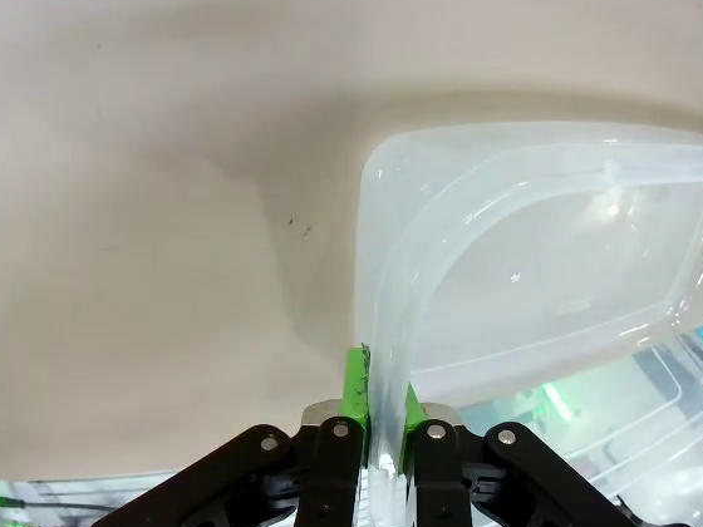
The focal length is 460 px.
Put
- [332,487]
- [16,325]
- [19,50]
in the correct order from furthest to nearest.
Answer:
[16,325], [19,50], [332,487]

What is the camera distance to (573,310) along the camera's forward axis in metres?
0.26

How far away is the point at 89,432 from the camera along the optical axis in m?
0.22

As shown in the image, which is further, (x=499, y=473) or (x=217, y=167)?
(x=217, y=167)

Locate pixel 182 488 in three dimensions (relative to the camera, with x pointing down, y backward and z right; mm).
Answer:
(49, -87, -37)

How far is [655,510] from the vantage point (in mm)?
335

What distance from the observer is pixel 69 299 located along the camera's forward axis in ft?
0.57

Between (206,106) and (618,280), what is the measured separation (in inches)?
10.07

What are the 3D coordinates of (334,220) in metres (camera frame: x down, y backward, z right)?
(-0.018, -0.192, -0.007)

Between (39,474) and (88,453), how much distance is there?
2.03 inches

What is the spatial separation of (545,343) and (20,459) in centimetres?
34.3

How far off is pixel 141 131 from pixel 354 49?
8.4 centimetres

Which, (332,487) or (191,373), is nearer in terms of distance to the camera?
(332,487)

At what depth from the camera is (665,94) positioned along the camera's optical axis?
8.04 inches

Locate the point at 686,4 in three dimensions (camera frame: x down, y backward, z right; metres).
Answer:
(-0.147, -0.176, 0.189)

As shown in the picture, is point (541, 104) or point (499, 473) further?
point (541, 104)

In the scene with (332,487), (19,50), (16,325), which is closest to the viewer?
(332,487)

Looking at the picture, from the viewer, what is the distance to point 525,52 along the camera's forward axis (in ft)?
0.57

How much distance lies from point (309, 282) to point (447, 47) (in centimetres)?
11.8

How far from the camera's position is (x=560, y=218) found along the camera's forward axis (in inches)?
8.47

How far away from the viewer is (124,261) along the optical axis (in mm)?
174

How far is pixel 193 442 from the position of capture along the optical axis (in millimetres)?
240

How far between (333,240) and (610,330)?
0.715 feet
